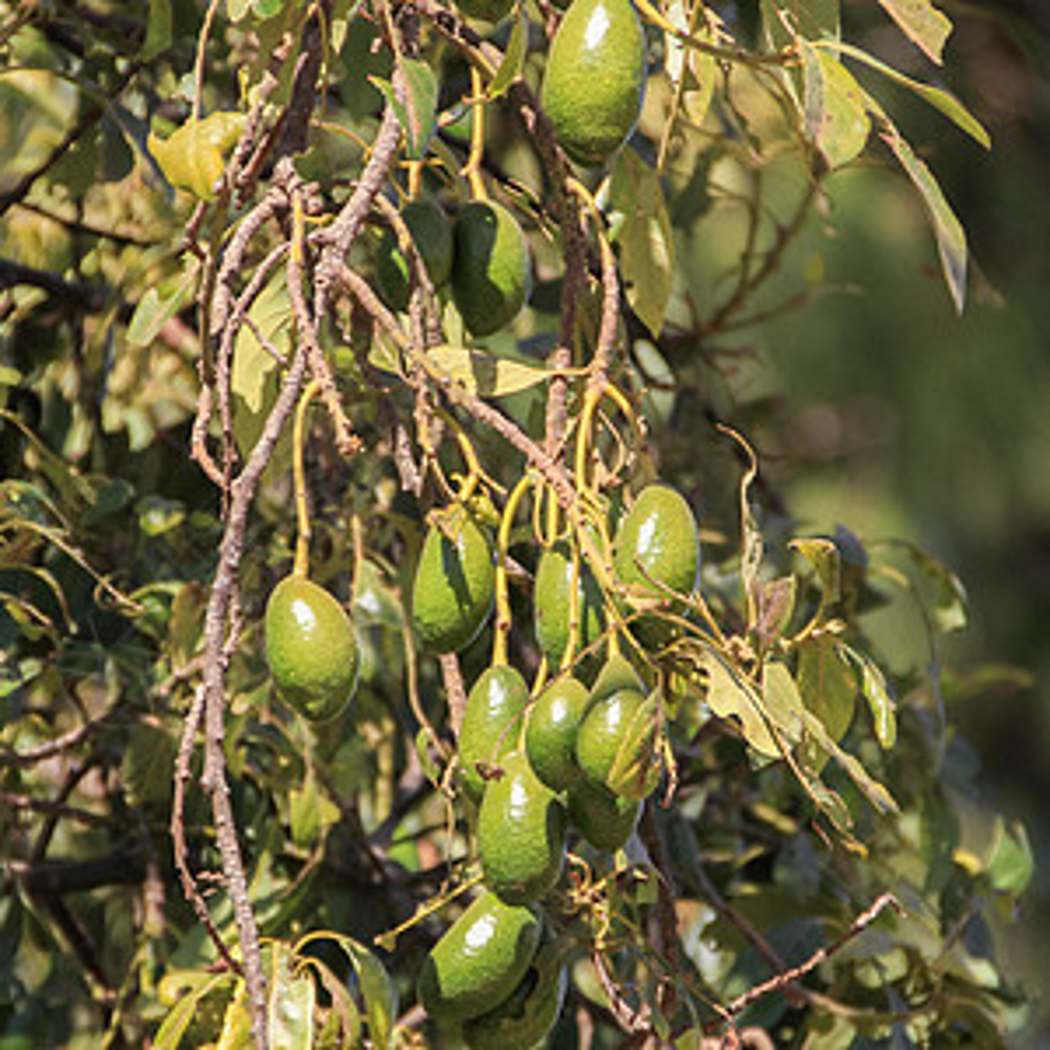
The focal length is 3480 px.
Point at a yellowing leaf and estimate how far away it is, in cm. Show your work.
Pixel: (488, 372)
Endpoints: (428, 355), (547, 379)
Apparent size = √((547 − 428)² + (379 − 355)²) = 121 px
Physical size ≈ 7.3 cm
Distance from the camera = focal length × physical size / apparent size = 3480 × 7.3 / 121 = 210.0 cm
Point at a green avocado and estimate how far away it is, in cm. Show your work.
Pixel: (519, 834)
Endpoints: (519, 754), (523, 901)
Apparent size = √((523 − 519)² + (901 − 754)²) = 147 px
Physical size ≈ 8.5 cm
Distance from the camera = focal length × physical size / apparent size = 3480 × 8.5 / 147 = 201.2 cm
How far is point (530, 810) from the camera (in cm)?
200.2
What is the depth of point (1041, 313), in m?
3.06
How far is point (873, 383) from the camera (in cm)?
316.3
